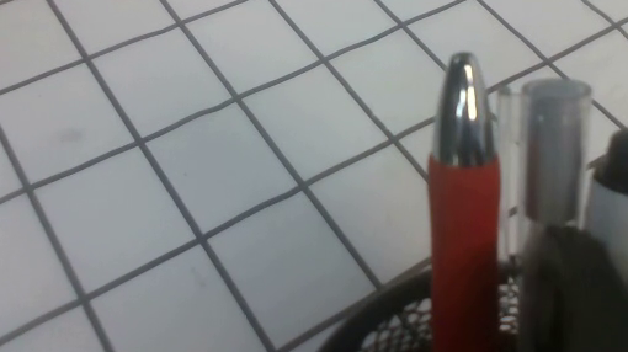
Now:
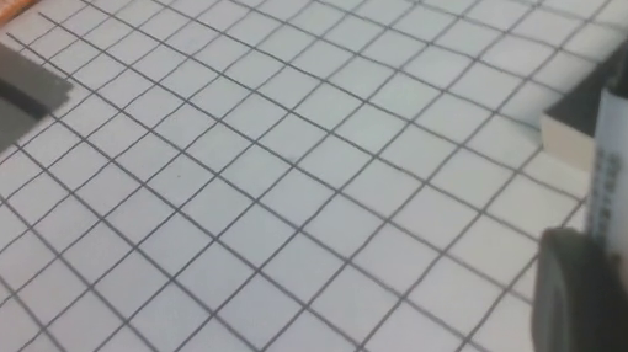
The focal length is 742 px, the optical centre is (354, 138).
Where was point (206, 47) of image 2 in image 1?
out of view
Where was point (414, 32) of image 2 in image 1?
out of view
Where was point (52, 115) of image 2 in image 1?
out of view
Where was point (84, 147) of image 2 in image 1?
out of view
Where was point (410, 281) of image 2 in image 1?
[614, 19]
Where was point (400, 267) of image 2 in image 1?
[601, 1]
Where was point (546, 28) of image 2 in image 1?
out of view
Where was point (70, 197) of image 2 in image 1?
out of view
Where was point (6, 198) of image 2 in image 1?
out of view
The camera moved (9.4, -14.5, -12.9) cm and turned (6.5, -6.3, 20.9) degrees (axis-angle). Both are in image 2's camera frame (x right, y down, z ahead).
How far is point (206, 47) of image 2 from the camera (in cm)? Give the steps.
Match in image 1: out of view, so can't triangulate
Depth by eye ~ 67.2 cm
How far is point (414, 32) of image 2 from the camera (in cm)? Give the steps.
Match in image 1: out of view, so can't triangulate
Depth by eye ~ 61.1 cm
